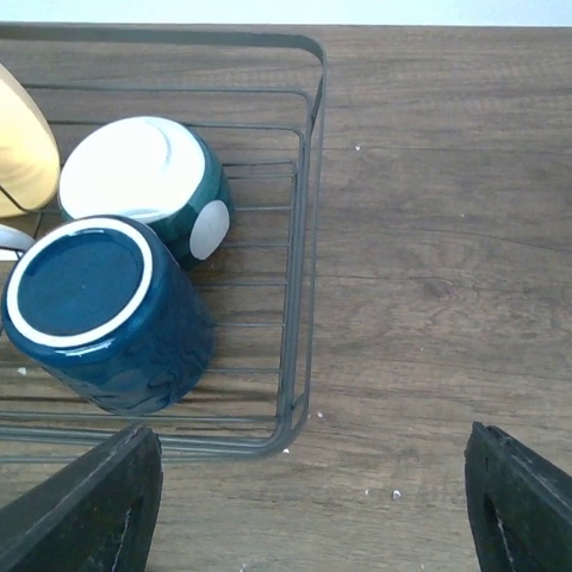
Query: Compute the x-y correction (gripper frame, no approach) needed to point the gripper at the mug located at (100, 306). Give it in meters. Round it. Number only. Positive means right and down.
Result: -0.10, 0.03
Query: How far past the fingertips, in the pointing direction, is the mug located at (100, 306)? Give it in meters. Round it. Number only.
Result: 0.11
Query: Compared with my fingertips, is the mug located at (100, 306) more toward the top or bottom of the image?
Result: top
